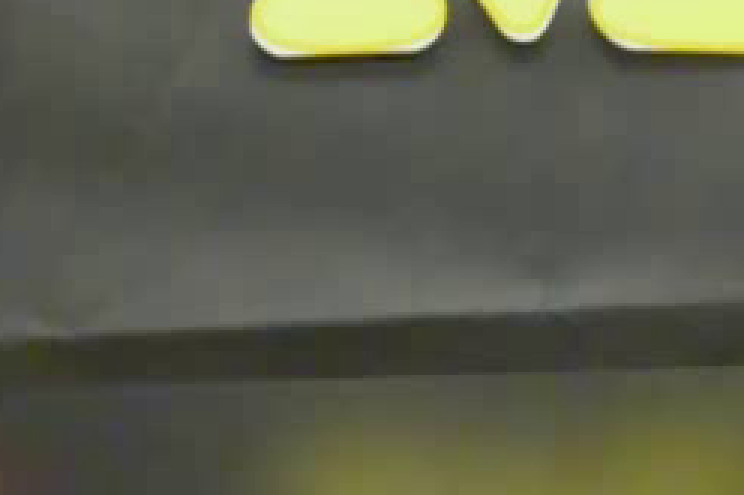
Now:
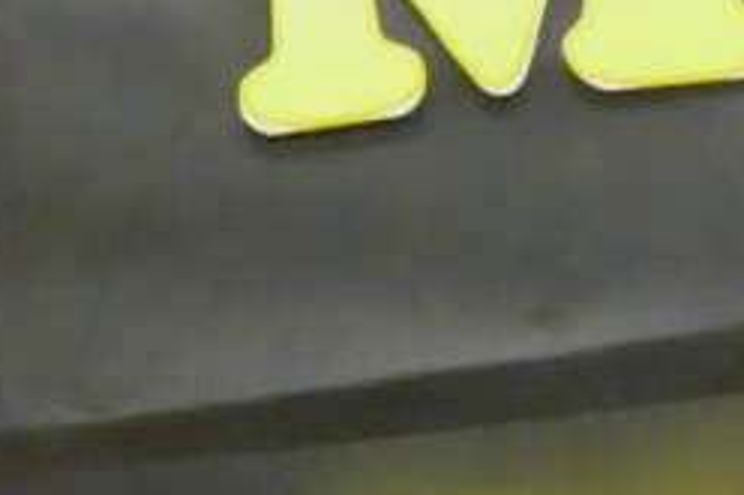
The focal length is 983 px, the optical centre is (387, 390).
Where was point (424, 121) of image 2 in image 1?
[439, 60]
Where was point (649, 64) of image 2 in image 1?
[674, 28]
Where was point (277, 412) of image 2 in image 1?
[251, 345]
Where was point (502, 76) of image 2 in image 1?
[524, 23]
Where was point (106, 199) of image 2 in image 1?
[98, 109]
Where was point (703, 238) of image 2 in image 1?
[706, 208]
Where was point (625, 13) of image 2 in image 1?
out of view
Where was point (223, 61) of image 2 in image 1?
out of view
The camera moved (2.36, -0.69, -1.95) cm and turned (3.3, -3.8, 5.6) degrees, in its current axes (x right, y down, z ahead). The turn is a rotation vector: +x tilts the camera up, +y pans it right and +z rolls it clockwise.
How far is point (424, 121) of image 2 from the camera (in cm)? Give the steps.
Same point in image 1: (439, 60)
Lens distortion: too large to triangulate
Depth ≈ 56.5 cm
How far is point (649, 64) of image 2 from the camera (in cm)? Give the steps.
Same point in image 1: (674, 28)
Lens distortion: too large to triangulate
Depth ≈ 56.3 cm
